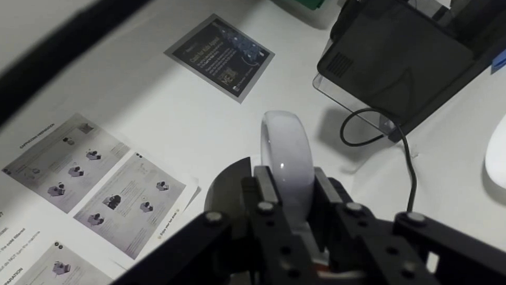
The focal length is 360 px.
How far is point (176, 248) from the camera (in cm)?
10.3
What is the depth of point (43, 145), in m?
0.585
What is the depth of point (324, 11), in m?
1.281
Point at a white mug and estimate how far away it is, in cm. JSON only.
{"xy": [284, 144], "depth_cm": 16.8}
